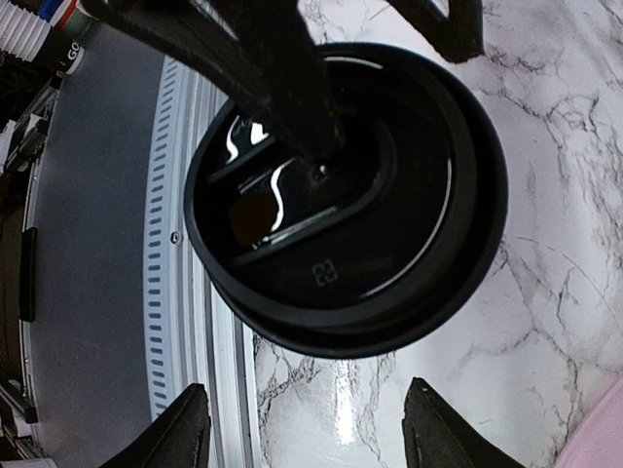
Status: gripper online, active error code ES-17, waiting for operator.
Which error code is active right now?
The active error code is ES-17.

Tell me by how much the spot at (270, 362) is farther from the camera than the spot at (486, 433).
0.067 m

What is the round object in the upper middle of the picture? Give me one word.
Lid

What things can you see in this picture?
I can see a black lid, dark gripper fingers, a marbled surface, a slotted metal rail and part of something pink.

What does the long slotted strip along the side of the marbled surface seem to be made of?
Metal, probably aluminium

